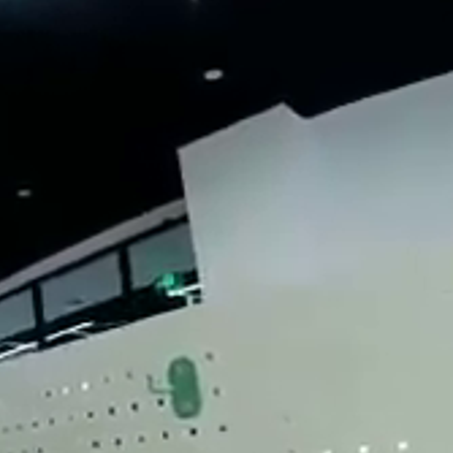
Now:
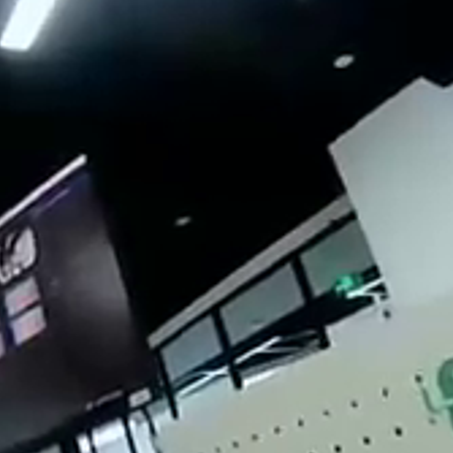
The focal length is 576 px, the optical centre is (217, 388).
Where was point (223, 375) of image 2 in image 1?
[32, 349]
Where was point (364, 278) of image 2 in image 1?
[185, 279]
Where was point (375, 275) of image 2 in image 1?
[195, 279]
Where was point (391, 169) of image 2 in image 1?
[233, 183]
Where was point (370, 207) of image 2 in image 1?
[203, 214]
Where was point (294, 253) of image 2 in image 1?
[122, 244]
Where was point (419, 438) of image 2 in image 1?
[148, 413]
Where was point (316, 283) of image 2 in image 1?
[137, 276]
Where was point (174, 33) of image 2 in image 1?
[64, 14]
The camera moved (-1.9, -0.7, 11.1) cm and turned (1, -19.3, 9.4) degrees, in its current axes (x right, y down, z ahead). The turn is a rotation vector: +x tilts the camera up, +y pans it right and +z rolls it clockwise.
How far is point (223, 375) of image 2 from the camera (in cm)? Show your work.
Match in image 1: (32, 349)
Lens distortion: too large to triangulate
Estimated depth ~ 500.6 cm
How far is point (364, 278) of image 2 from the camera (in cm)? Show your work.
Match in image 1: (185, 279)
Lens distortion: too large to triangulate
Estimated depth ~ 383.4 cm
